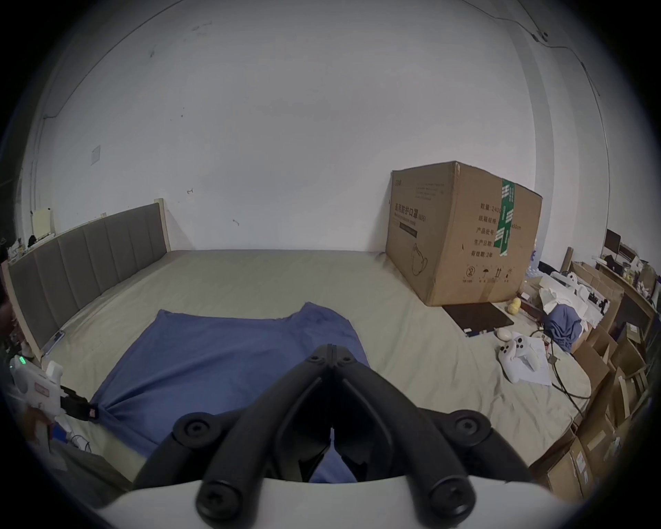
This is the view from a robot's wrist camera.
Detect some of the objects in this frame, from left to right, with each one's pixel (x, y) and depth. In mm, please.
- large cardboard box: [458, 233], 529 mm
- dark brown flat board: [473, 319], 544 mm

